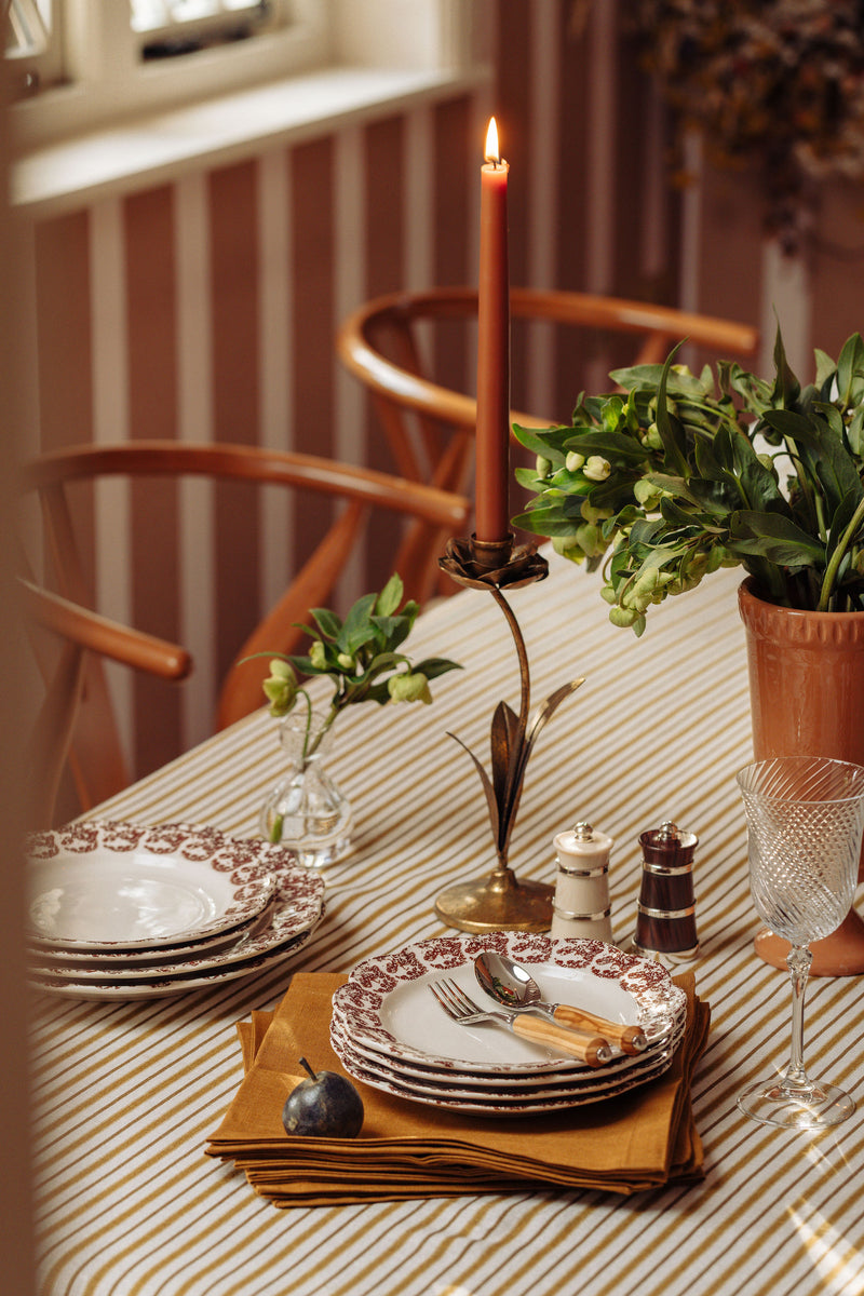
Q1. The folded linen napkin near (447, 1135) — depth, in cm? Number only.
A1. 129.4

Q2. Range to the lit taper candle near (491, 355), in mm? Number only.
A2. 1424

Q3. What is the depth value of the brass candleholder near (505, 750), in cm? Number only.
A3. 157.5

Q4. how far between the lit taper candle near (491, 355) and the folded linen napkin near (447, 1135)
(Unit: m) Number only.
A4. 0.457

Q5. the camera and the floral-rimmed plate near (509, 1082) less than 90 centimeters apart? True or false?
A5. False.

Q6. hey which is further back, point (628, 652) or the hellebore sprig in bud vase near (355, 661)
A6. point (628, 652)

